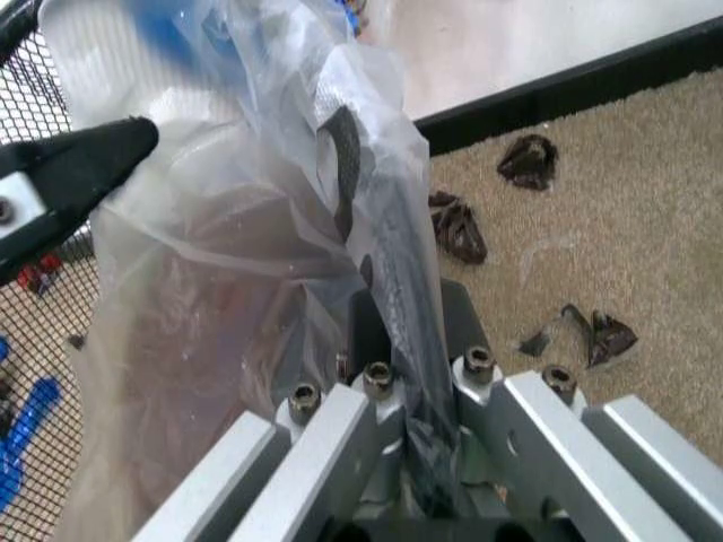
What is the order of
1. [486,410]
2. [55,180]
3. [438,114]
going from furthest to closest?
[438,114] → [55,180] → [486,410]

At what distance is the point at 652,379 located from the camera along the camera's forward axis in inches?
12.93

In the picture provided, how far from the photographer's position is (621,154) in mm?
409

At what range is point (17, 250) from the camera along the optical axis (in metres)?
0.125

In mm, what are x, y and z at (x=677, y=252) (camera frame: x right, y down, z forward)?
(315, -17, 357)

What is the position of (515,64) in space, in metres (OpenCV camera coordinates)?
(0.178, -0.178, 0.410)

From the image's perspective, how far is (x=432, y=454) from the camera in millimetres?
90

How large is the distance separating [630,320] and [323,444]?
1.285 feet

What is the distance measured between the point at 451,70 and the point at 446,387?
0.394 meters

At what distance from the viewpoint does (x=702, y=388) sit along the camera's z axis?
0.313m

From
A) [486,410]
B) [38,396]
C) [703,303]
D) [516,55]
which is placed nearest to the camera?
[486,410]

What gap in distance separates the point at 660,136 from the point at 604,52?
3.67 inches

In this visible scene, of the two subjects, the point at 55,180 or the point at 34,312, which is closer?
the point at 55,180

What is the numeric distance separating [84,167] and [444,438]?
0.490 ft

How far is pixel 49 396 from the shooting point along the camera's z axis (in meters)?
0.630

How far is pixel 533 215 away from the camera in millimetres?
426

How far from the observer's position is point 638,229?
0.378m

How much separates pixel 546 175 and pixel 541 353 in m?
0.167

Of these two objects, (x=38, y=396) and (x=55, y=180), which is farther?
(x=38, y=396)

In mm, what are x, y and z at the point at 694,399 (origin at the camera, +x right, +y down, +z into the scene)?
(290, 80, 313)

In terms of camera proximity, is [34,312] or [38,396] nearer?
[38,396]

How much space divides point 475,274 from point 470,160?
0.127 m

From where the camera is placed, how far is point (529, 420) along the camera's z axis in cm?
7.2
